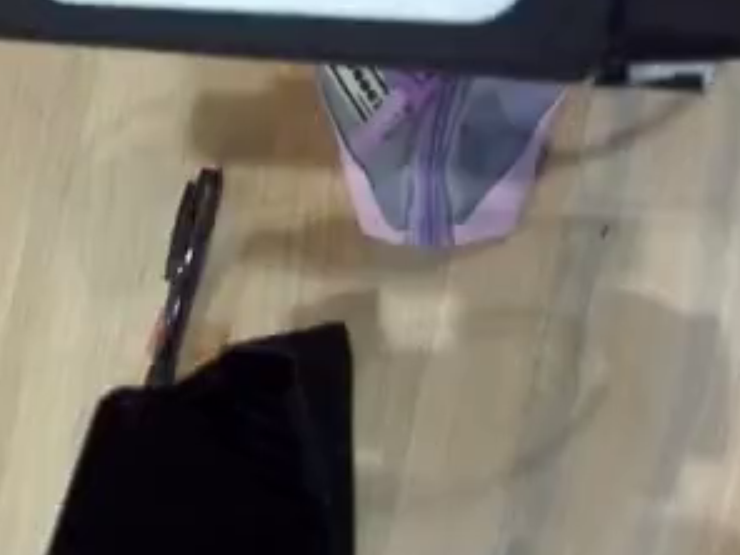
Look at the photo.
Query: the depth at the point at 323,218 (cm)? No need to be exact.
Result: 42cm, roughly.
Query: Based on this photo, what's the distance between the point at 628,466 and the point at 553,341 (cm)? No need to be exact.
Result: ~6cm
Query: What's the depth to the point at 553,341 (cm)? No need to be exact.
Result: Depth: 41cm.
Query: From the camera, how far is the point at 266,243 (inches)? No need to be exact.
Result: Roughly 16in from the viewpoint.
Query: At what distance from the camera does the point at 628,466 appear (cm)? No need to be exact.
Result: About 41cm from the camera.
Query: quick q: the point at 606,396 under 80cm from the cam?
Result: yes
